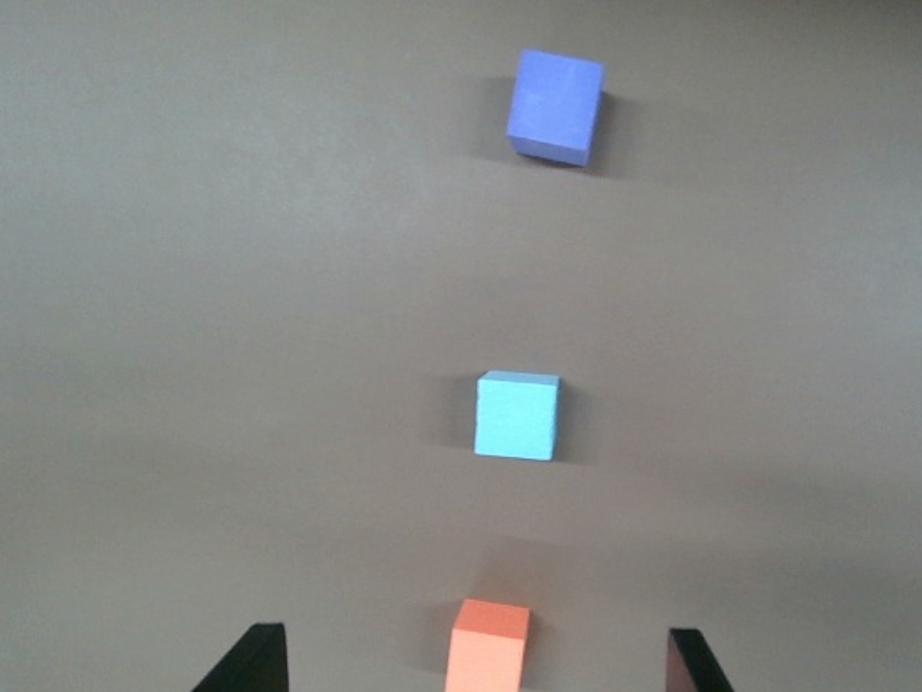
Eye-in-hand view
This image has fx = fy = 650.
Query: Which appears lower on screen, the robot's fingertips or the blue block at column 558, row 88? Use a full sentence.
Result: The robot's fingertips are lower in the frame.
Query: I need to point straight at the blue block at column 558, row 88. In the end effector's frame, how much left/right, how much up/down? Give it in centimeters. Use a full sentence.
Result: To center the blue block at column 558, row 88 on the tool axis, the gripper moves 3.7 centimeters to the right and 25.1 centimeters up.
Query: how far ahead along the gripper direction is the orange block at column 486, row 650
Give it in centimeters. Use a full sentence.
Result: Moving straight along its axis, the tool tip reaches the level of the orange block at column 486, row 650 after 36.5 centimeters.
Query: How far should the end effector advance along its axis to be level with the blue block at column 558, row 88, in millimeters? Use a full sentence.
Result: Along the tool axis, the blue block at column 558, row 88 sits beyond the tool tip by 331 millimeters.
